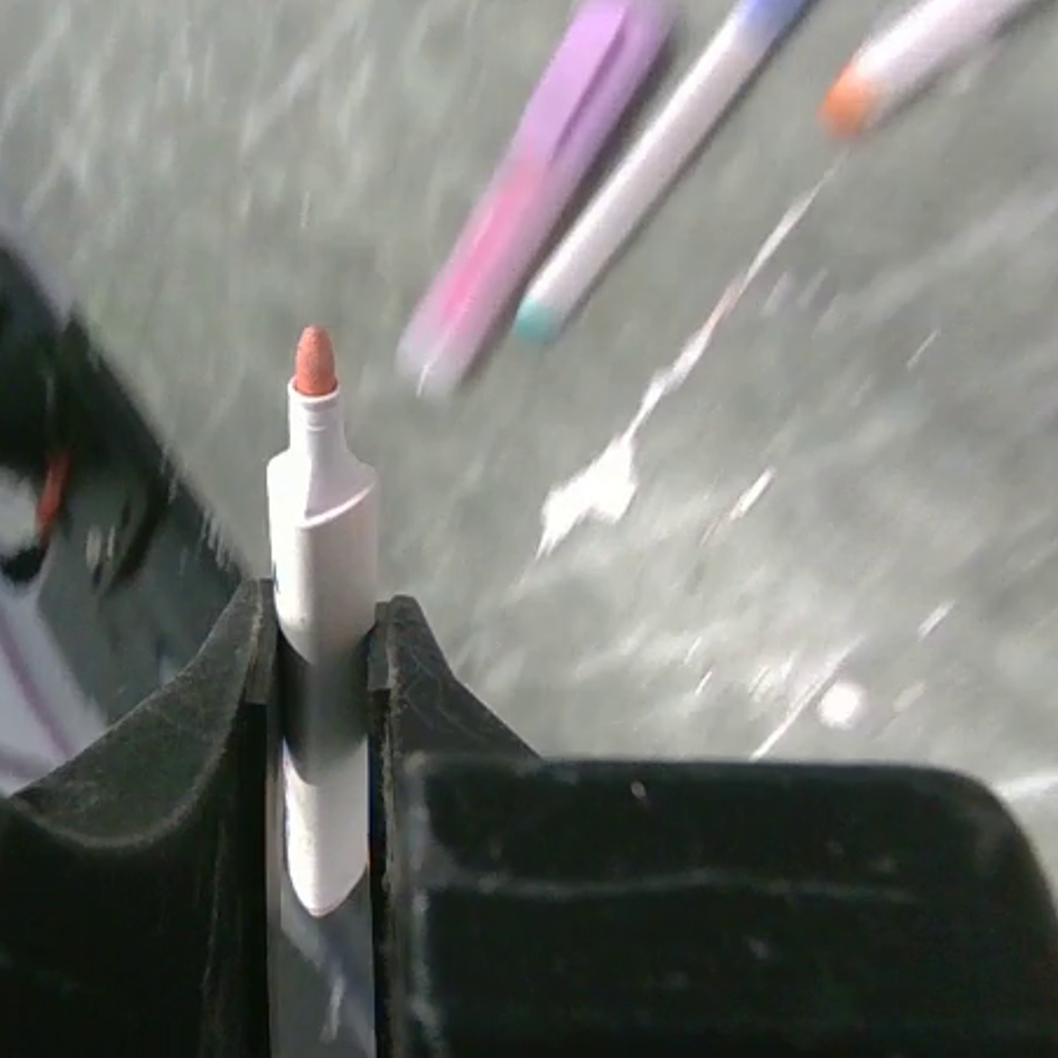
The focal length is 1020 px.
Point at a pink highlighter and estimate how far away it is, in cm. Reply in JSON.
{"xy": [616, 38], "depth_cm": 25.0}
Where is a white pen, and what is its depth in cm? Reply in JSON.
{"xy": [319, 478], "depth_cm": 12.8}
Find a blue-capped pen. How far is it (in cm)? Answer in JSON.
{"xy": [782, 10], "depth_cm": 23.1}
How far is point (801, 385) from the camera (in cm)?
23.6
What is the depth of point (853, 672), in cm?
22.9
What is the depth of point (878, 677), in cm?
22.6
